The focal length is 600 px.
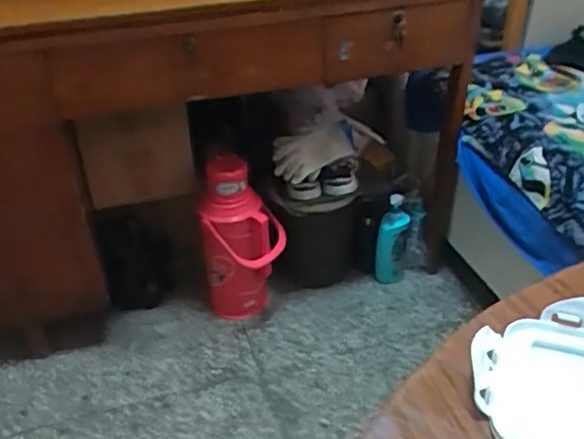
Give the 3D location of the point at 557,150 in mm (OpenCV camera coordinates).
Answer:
(521, -135, 1184)

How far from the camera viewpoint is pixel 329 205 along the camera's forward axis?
1.449m

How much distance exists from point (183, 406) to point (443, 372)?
1.015 meters

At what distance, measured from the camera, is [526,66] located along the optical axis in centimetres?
149.6

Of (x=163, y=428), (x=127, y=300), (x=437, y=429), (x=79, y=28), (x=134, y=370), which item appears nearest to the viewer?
(x=437, y=429)

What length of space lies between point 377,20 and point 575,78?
0.605 m

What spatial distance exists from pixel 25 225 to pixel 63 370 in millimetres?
342

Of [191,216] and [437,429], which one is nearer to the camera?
[437,429]

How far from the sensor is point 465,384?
0.364 metres

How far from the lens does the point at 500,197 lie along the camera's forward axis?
4.111ft

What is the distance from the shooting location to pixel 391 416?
0.354 m

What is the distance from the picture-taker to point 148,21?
1.022 m

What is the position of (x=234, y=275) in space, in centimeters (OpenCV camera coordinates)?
(-13.6, 13.2, 142.8)

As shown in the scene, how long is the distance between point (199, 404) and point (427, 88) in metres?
0.925

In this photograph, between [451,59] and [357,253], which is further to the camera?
[357,253]

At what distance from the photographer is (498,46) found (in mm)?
1653

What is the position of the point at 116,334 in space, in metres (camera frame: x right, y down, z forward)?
(-0.430, 0.280, 1.477)

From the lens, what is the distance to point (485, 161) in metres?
1.291

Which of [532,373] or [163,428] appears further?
[163,428]

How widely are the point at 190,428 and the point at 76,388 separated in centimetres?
29.2

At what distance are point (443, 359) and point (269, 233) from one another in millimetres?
973

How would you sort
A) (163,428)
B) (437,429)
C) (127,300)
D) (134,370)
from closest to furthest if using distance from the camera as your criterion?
(437,429) < (163,428) < (134,370) < (127,300)

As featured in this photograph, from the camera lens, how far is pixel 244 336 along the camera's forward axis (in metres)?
1.465
